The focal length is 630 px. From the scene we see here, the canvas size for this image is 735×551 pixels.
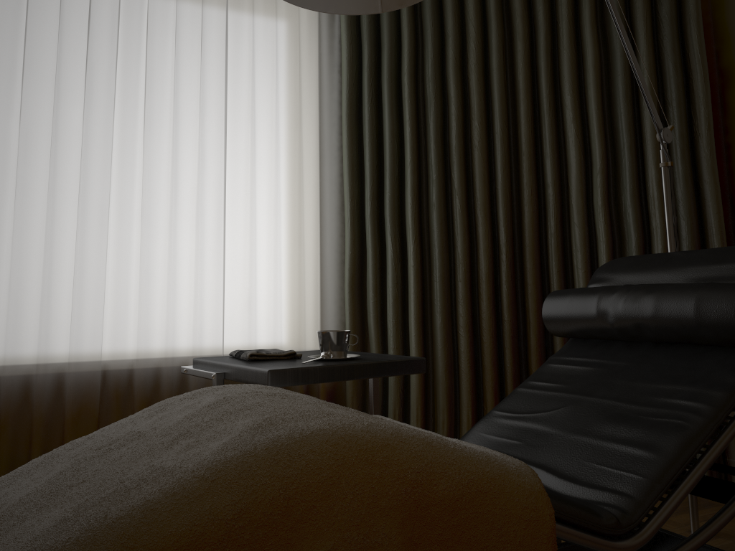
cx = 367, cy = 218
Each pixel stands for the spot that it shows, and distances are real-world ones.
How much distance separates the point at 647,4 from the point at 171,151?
1999mm

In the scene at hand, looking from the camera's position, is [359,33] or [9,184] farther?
[359,33]

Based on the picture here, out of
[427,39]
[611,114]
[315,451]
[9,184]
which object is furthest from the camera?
[427,39]

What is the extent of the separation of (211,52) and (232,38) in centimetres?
12

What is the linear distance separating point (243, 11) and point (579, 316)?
2.01 metres

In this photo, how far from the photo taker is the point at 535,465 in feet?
4.26

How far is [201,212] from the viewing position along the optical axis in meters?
2.59

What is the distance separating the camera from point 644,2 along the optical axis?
252cm

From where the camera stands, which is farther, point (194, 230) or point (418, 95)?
point (418, 95)

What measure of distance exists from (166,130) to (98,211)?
43 centimetres

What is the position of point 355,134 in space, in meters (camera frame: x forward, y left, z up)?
(2.85, 0.05, 0.38)

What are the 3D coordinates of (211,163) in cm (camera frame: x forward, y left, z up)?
(266, 66, 23)

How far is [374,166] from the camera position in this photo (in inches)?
109

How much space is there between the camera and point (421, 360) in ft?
5.91

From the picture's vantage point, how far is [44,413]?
226cm

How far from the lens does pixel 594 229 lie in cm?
257

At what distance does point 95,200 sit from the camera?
2.43m

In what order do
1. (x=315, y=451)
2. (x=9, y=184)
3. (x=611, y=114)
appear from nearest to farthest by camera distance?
(x=315, y=451) < (x=9, y=184) < (x=611, y=114)

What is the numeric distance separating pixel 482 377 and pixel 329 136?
1.26 metres

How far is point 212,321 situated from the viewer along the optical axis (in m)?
2.57

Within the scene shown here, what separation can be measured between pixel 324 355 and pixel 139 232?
1149mm

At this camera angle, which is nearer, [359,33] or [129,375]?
[129,375]

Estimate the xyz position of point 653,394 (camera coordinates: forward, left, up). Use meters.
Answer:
(1.33, -0.60, -0.37)
